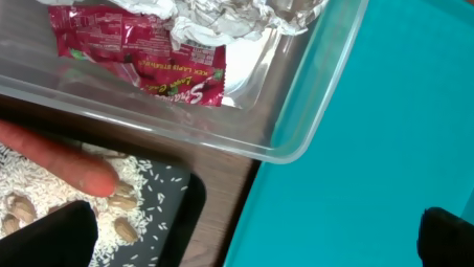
Q: The tray @ [439, 87]: how far in front of the fingers, along the direction the hand points? A rough figure will do. Spell it out.
A: Twenty-eight centimetres
Q: The carrot: how far in front of the fingers, along the direction the hand points? A rough figure will do. Spell it out.
A: Fourteen centimetres
Q: Relative to the gripper, how far over to the left or right is the carrot? A rough figure will do. Spell it out.
A: Fourteen centimetres left
